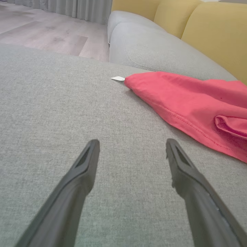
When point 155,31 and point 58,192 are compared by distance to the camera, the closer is point 58,192.
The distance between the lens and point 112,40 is 50.7 in.
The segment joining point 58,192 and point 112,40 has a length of 54.5 in.
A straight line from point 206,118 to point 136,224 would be 6.5 in long.
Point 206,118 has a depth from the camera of 8.8 in.
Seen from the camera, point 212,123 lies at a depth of 8.8 in.
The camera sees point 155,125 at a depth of 8.6 in.
